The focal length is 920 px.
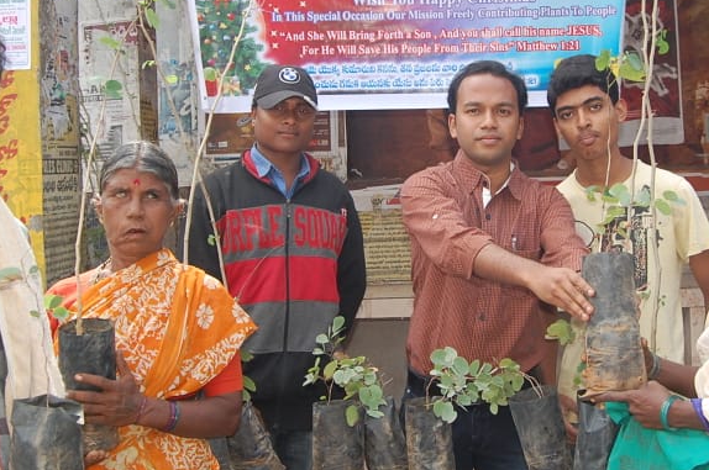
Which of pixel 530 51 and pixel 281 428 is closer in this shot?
pixel 281 428

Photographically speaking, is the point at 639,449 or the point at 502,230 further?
the point at 502,230

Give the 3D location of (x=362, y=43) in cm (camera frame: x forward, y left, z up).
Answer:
(432, -4, 91)

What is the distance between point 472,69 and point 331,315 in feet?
3.05

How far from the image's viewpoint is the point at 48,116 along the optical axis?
4153 mm

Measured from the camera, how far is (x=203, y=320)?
2389 millimetres

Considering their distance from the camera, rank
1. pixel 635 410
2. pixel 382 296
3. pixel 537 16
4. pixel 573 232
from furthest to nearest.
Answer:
pixel 382 296, pixel 537 16, pixel 573 232, pixel 635 410

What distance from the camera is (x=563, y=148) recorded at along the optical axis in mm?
5540

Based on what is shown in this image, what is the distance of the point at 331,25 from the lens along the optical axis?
4.32 metres

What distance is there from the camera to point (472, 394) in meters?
2.45

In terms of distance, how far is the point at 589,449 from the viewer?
2340 millimetres

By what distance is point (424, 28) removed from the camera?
4288 mm

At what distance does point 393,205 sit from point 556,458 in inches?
120

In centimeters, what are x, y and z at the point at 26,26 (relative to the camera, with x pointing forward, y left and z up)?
(405, 143, 91)

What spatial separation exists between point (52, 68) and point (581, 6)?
2430 millimetres

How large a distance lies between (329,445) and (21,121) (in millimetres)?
2332

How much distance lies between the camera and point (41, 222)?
4076mm

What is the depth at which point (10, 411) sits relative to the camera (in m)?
1.80

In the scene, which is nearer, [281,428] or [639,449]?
[639,449]

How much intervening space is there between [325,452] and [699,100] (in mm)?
3955

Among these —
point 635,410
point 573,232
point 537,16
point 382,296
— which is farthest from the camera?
point 382,296

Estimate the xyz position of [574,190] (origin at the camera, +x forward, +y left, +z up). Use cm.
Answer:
(304, -74, 15)

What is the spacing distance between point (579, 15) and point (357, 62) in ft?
3.51
